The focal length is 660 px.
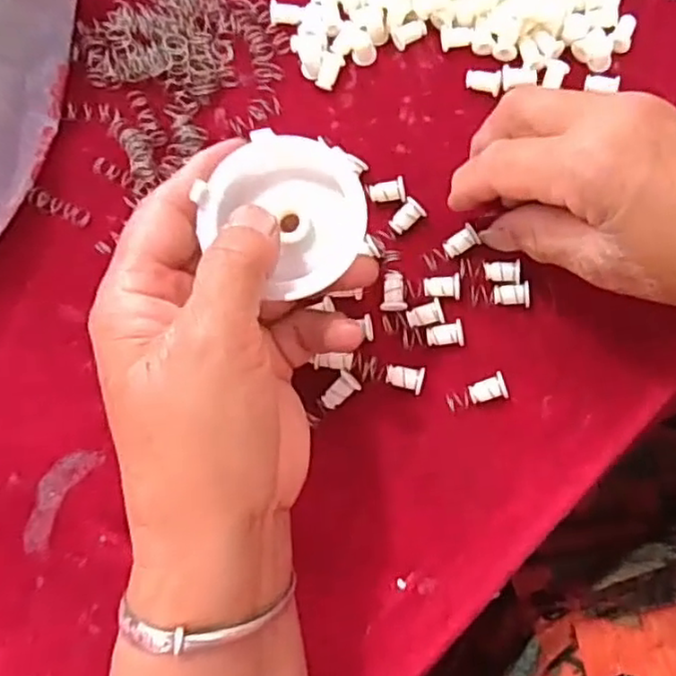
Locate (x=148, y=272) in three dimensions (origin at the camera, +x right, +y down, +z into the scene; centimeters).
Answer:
(-5.8, -2.3, 23.0)

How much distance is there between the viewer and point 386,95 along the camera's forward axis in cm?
30.6

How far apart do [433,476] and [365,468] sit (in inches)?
1.15

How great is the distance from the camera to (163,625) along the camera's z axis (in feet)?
0.69

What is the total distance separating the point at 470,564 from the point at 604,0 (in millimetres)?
264

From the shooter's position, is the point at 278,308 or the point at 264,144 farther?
the point at 278,308

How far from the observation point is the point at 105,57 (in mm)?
321

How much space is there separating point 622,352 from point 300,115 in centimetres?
18.4

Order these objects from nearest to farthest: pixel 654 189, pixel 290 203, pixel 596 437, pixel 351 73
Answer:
pixel 654 189
pixel 290 203
pixel 596 437
pixel 351 73

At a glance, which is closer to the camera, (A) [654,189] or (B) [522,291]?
(A) [654,189]

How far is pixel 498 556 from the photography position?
27.4 centimetres

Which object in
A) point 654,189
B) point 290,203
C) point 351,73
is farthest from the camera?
point 351,73

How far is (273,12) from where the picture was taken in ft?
1.02

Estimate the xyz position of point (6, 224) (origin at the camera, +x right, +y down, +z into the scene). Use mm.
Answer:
(-137, -51, 316)

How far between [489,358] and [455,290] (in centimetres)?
3.3

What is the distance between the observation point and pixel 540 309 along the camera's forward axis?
0.28 metres

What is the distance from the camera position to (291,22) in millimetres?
311

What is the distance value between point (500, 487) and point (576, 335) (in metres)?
0.07

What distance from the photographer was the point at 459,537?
27.7cm

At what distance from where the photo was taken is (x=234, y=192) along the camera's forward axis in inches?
9.81

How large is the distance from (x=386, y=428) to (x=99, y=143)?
0.610 feet

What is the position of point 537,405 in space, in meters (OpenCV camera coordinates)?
(0.088, 0.029, 0.276)

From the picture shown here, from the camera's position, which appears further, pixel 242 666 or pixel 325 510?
pixel 325 510
